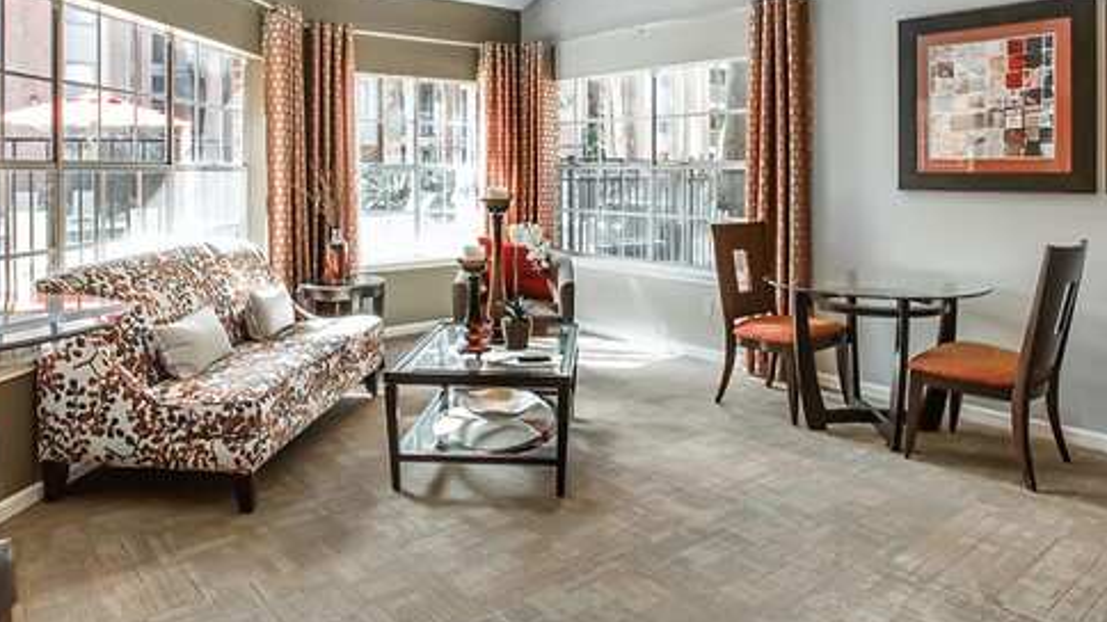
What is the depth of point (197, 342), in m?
3.459
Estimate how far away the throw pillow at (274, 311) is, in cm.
416.8
